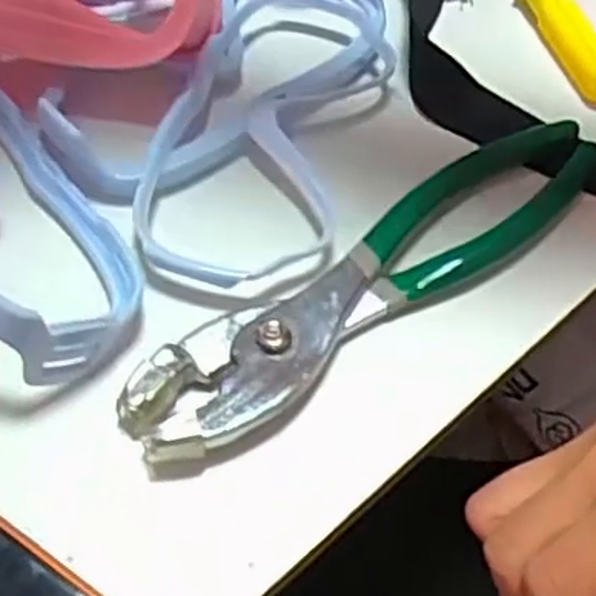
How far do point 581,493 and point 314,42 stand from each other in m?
0.222

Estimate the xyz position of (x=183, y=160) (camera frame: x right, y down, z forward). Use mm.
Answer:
(-42, -50, 332)

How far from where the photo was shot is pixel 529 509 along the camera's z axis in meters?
0.271

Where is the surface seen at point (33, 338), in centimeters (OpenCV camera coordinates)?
(-7.5, 1.1, 26.4)

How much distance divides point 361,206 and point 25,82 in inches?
5.57

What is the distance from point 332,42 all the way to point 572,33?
10.1 centimetres

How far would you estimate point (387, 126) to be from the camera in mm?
360

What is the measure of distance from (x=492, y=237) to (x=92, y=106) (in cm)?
16.5

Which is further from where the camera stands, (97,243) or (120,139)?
(120,139)

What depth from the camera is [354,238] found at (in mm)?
319

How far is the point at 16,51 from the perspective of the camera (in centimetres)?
33.6

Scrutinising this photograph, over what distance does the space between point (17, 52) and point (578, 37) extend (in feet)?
0.738

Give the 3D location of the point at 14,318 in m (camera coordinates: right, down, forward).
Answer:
(-0.079, 0.005, 0.259)

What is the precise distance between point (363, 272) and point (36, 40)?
5.87 inches

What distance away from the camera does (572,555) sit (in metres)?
0.248

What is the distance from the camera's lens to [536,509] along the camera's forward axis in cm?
26.9

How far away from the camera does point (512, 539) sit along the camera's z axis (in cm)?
26.9

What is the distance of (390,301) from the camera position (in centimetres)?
31.0

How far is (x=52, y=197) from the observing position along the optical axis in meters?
0.326
